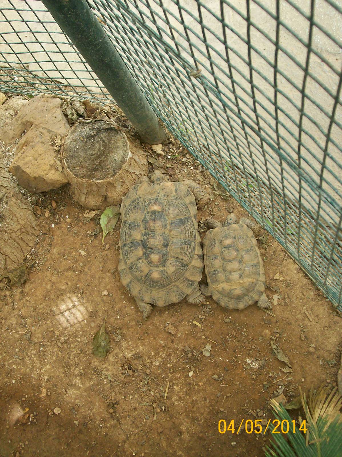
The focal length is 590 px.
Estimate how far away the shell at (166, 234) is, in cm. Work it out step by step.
Edges: (159, 177), (159, 306)
Actual size ≈ 27.9 cm
Apparent size = 306 - 177 = 129 px
Depth = focal length × actual size / apparent size = 590 × 27.9 / 129 = 127.6 cm
